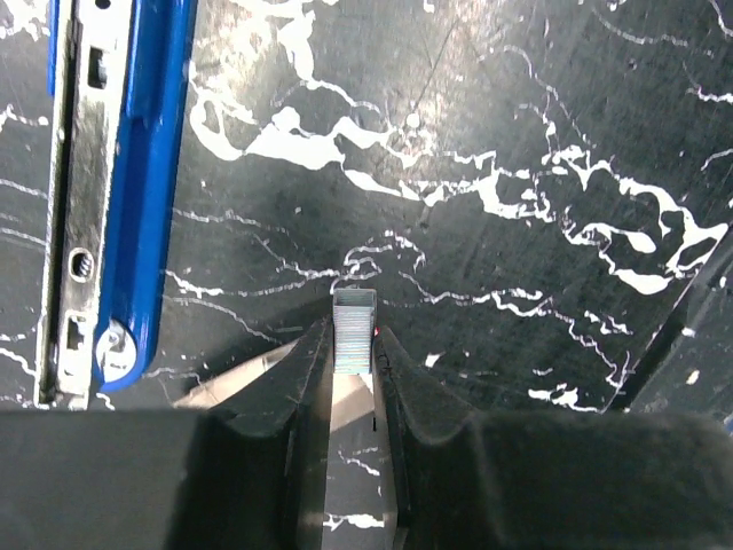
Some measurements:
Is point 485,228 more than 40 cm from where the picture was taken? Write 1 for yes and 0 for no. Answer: 0
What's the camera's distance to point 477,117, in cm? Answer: Somewhere near 15.8 cm.
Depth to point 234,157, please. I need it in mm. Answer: Roughly 153 mm from the viewpoint.
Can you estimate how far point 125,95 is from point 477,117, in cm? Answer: About 11.1 cm.
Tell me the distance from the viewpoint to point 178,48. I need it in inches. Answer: Maybe 5.2 in.
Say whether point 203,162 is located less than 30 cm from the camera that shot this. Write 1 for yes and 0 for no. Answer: 1
